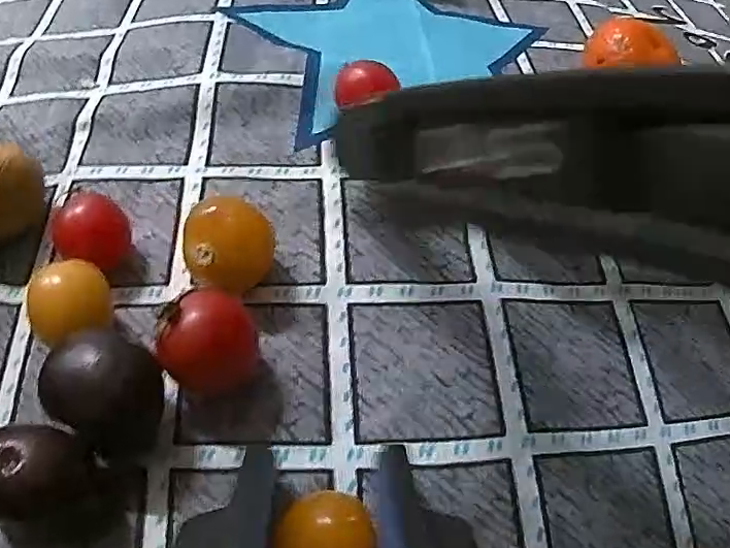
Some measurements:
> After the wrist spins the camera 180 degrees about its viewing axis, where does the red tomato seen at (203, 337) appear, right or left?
Right
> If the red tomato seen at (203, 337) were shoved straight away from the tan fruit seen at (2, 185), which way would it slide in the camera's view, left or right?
Right
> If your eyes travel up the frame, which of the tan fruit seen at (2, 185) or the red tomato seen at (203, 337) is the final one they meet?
The tan fruit
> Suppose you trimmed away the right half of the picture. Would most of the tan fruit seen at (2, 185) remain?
Yes
